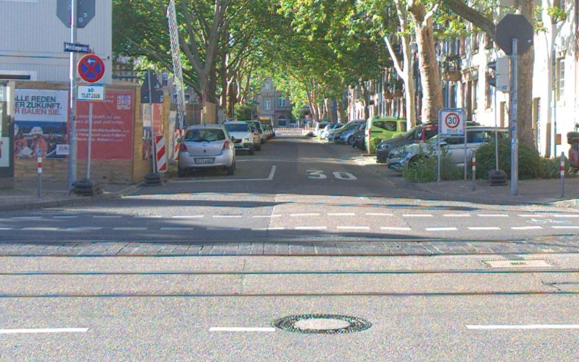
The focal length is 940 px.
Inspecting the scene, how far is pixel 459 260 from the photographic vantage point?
1111 centimetres

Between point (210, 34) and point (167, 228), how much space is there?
59826mm

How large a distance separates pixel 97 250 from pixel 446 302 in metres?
5.58

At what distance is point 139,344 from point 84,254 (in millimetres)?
5368

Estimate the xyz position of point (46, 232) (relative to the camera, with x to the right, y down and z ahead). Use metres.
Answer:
(-3.59, 0.72, 14.45)

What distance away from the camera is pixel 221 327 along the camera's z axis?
7.35 meters

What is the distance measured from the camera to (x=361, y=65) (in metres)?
67.5

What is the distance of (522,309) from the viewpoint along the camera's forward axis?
311 inches

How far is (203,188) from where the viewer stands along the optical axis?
23.4 metres

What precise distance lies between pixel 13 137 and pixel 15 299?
45.1 ft

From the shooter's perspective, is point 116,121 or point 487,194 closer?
point 487,194

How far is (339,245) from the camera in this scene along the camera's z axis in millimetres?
12874

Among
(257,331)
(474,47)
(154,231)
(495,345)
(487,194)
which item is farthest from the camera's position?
(474,47)

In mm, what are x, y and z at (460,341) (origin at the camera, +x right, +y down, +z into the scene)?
(1233, 1102, 6788)

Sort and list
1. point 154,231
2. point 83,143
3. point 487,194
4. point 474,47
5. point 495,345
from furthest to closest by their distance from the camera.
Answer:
point 474,47 → point 83,143 → point 487,194 → point 154,231 → point 495,345

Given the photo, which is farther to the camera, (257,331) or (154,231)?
(154,231)

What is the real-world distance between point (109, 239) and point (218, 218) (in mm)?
3093

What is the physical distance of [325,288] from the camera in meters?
9.26

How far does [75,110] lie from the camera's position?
2108 cm

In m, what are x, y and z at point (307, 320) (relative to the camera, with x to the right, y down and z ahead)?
(0.15, 1.05, 7.56)

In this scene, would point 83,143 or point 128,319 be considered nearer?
point 128,319

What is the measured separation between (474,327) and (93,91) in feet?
48.7

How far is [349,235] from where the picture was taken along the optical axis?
13887mm
